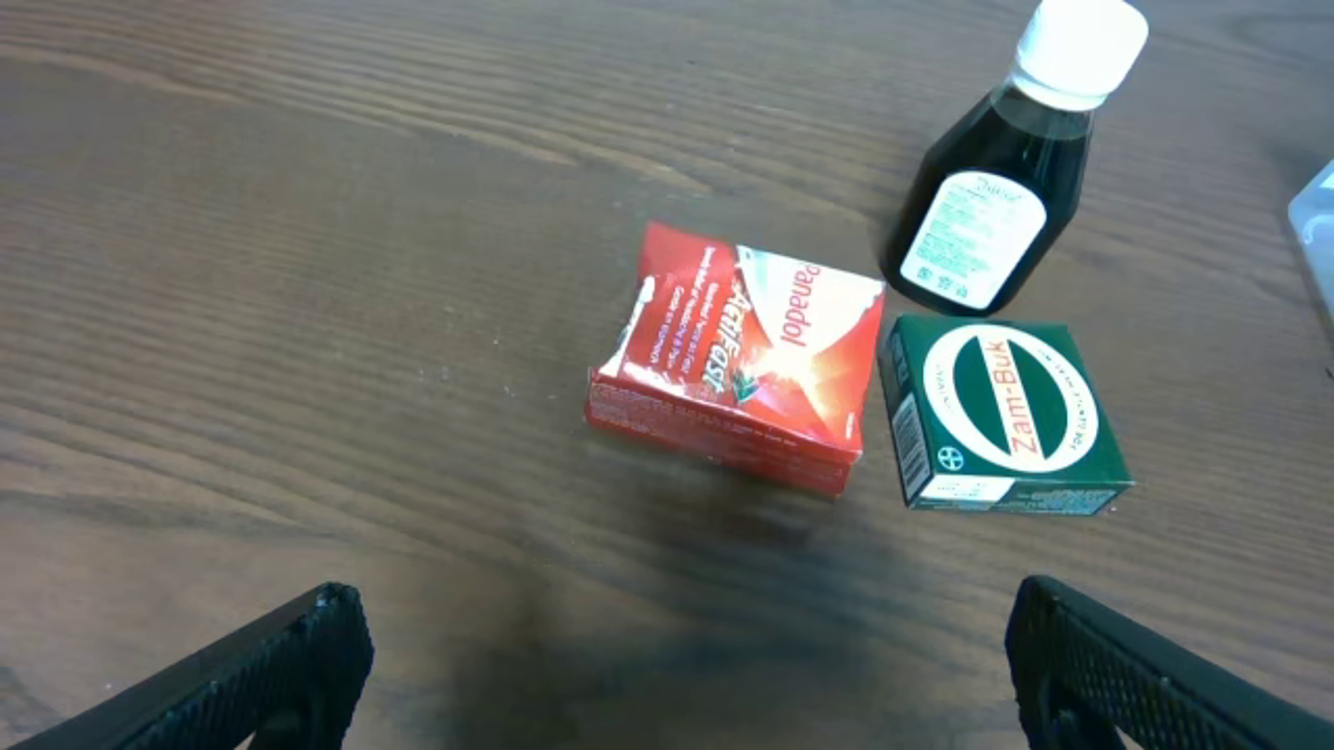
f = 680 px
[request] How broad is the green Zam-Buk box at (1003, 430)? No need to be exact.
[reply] Roughly 7 cm
